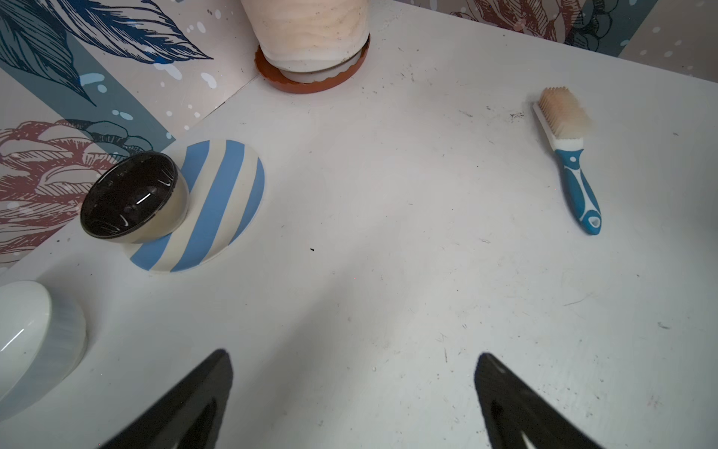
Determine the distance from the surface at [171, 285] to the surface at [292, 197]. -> Best guess: 6.8 inches.
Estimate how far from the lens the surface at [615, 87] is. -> Roughly 14.1 inches.
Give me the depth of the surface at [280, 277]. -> Estimated at 11.4 inches.
